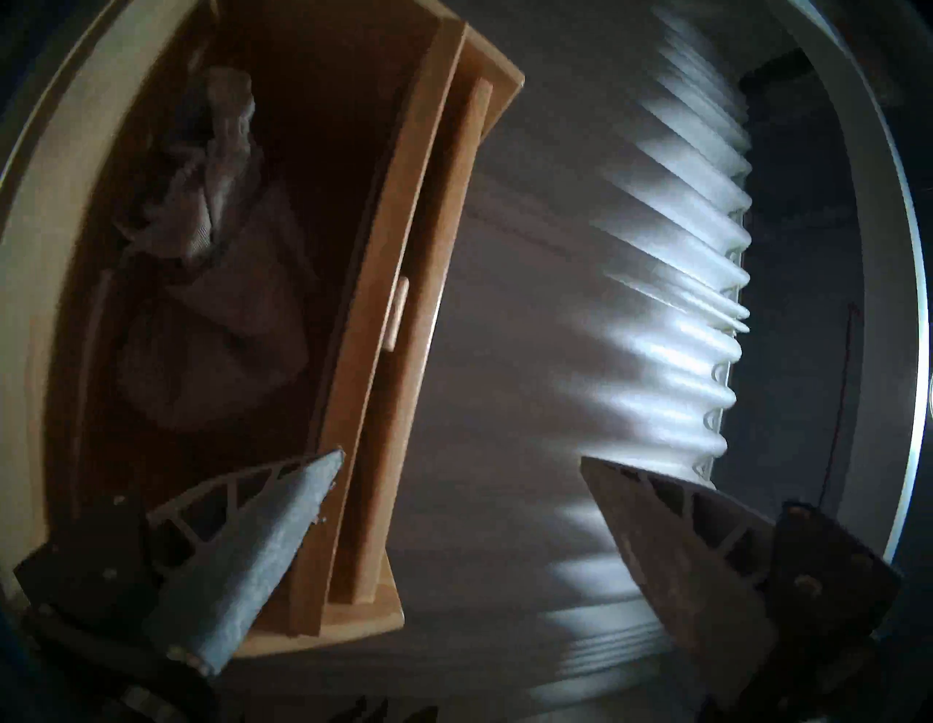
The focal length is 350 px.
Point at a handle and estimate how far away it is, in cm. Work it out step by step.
Pixel: (399, 312)
Edge pixels: (385, 351), (405, 277)
Apparent span = √((405 - 385)² + (351 - 277)²) = 77 px
True span ≈ 4.2 cm
Distance from the camera = focal length · true span / apparent span = 350 · 4.2 / 77 = 19.1 cm
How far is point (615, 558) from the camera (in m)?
1.379
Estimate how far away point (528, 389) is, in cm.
119.0
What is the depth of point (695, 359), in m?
1.521
